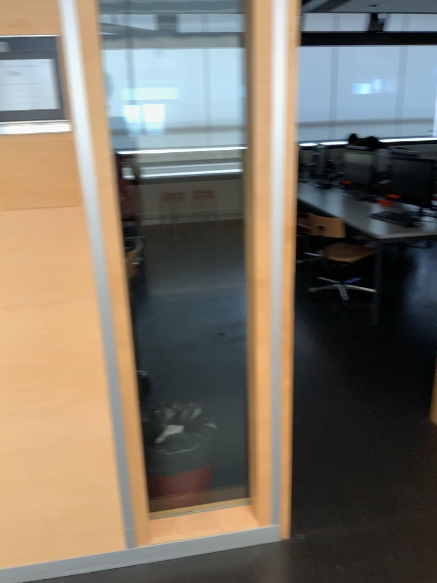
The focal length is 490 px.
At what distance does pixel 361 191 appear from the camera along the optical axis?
4.49 metres

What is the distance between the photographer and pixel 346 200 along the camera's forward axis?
14.4 feet

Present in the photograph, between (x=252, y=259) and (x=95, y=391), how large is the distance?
2.20 feet

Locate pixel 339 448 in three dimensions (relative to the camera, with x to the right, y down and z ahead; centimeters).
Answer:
(61, 81, 244)

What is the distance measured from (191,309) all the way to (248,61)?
2.92m

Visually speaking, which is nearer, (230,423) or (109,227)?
(109,227)

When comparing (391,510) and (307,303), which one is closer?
(391,510)

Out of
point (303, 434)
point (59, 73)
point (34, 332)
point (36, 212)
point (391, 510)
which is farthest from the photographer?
point (303, 434)

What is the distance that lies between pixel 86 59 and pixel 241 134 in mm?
472

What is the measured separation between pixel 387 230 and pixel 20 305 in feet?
10.3

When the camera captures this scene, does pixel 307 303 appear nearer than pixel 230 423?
No

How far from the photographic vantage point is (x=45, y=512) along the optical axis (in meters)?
1.71

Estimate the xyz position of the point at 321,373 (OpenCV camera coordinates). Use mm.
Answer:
(663, 567, 3139)

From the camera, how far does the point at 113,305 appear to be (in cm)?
154

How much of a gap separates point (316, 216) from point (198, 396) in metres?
2.07

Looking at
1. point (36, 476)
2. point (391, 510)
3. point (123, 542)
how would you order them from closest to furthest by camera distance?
point (36, 476)
point (123, 542)
point (391, 510)

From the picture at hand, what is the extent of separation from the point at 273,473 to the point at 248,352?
85 cm

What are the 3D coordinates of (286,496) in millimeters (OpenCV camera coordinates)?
(301, 919, 2127)

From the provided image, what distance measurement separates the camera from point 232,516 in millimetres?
1898

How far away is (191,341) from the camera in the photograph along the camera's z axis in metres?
3.62

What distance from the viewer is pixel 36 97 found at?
1.29 m

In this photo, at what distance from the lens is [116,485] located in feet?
5.65

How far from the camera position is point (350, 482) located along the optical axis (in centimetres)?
221
